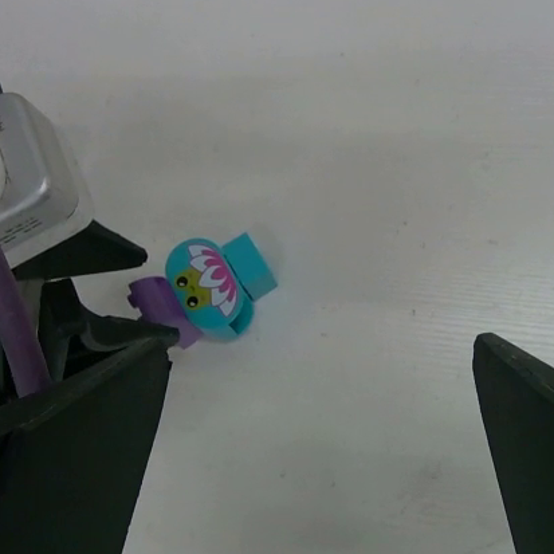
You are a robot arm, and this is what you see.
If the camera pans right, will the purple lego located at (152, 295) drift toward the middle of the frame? no
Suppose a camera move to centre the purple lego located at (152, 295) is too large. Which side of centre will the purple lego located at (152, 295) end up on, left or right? right
